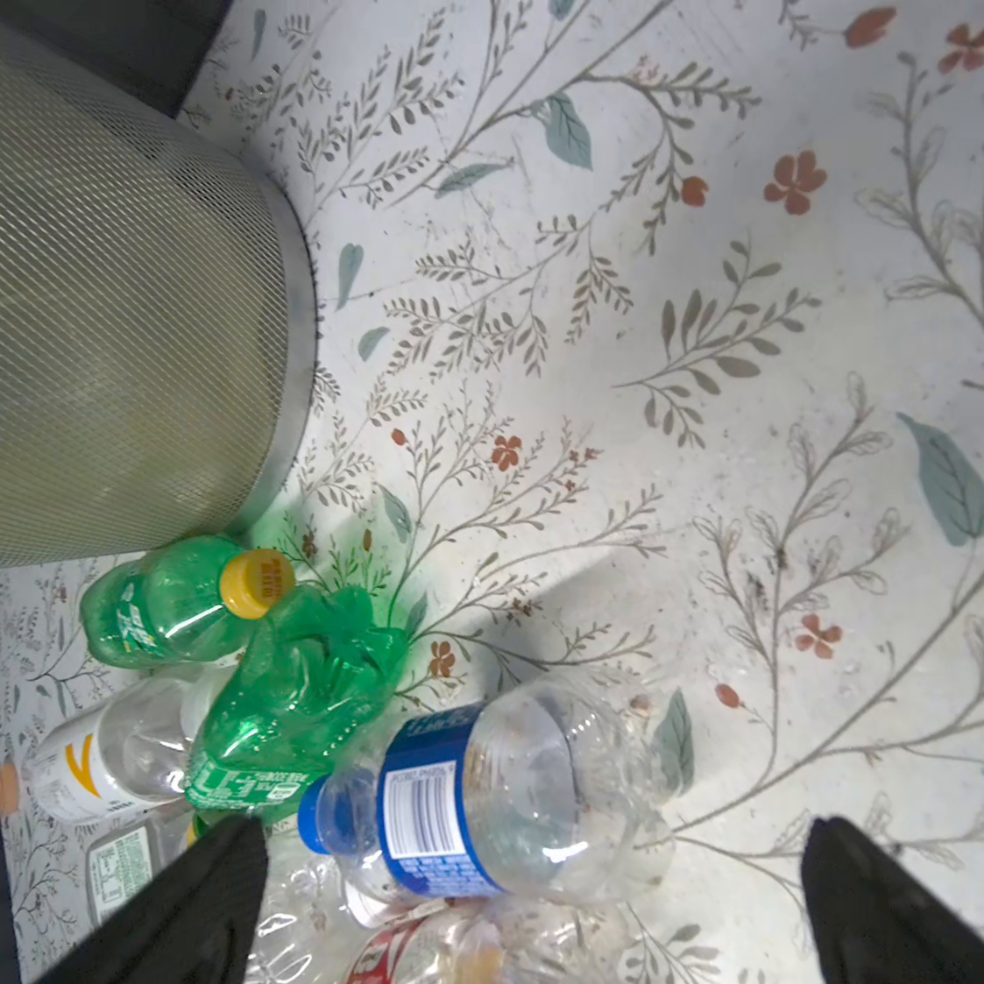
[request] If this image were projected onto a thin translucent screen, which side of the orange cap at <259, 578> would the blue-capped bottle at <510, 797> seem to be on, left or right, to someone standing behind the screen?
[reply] Left
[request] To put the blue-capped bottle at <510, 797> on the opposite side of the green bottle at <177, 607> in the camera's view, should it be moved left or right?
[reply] Left
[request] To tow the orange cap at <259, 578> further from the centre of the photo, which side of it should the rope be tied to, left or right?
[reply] Left
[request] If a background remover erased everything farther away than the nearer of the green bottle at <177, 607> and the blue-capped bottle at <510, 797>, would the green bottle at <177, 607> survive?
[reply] No
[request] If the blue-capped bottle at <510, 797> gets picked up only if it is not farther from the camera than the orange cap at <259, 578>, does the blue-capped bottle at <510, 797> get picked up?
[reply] Yes
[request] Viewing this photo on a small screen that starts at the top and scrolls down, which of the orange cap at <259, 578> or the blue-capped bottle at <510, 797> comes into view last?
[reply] The blue-capped bottle
